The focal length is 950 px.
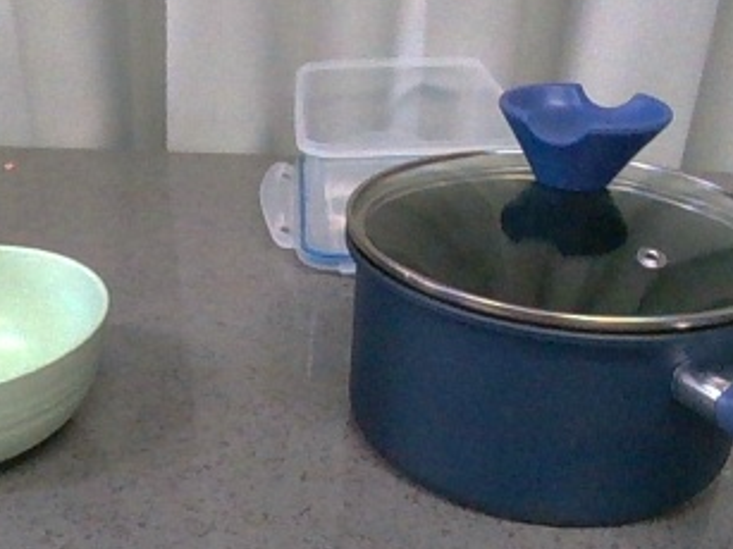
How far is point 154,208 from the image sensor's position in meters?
0.657

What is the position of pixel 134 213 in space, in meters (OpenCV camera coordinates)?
(-0.159, -0.042, 0.650)

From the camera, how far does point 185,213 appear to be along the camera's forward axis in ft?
2.146

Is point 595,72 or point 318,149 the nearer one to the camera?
point 318,149

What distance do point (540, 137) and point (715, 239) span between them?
0.272ft

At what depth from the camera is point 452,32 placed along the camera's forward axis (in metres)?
0.731

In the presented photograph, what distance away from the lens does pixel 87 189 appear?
68.6cm

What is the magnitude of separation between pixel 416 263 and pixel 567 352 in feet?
0.210

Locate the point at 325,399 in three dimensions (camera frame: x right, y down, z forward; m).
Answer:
(-0.019, 0.058, 0.437)

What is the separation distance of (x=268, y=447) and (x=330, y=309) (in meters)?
0.141

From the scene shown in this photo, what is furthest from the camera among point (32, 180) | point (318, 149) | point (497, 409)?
point (32, 180)

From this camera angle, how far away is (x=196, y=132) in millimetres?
771

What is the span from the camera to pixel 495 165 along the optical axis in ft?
1.486

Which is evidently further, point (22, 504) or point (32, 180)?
point (32, 180)

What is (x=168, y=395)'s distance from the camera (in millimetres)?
433

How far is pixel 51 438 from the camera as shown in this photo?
0.393 metres

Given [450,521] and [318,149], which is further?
[318,149]

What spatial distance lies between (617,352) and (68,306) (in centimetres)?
23.6

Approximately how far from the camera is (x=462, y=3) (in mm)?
721

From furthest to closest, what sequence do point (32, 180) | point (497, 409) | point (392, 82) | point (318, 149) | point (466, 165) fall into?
point (392, 82), point (32, 180), point (318, 149), point (466, 165), point (497, 409)

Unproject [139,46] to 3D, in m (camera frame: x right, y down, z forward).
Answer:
(-0.181, -0.180, 0.764)

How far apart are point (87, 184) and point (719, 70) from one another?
0.483 m
